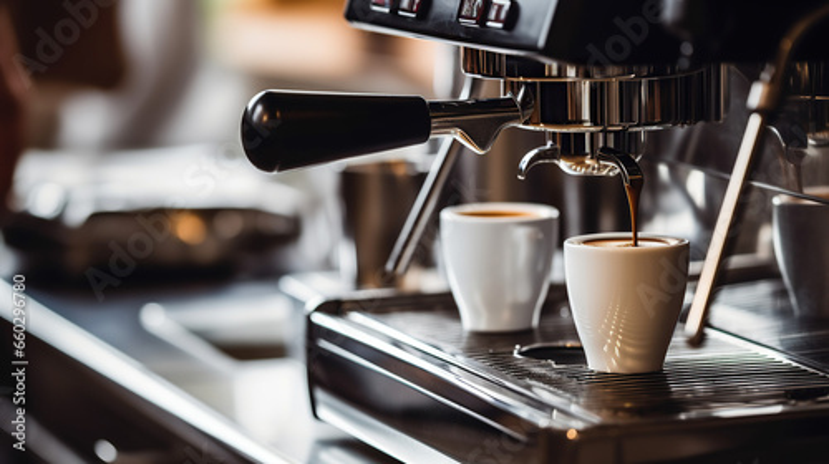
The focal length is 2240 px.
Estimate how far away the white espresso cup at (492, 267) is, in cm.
120.4
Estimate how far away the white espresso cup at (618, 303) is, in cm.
106.9
